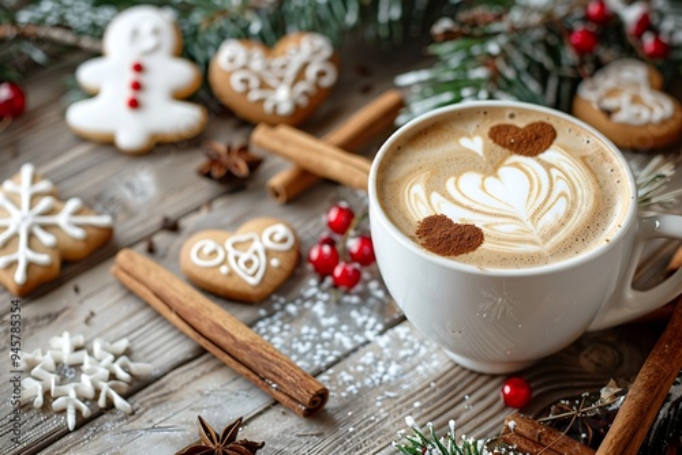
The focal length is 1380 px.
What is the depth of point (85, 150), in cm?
64.2
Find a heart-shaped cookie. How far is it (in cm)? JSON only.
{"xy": [274, 76], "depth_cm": 64.3}
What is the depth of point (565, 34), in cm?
62.5
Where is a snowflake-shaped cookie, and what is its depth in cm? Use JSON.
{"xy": [79, 375], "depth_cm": 54.1}
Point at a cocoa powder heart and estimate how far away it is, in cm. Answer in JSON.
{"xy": [448, 236], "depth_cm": 48.9}
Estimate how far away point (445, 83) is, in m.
0.63
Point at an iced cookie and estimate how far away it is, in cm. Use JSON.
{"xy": [138, 85], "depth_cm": 63.4}
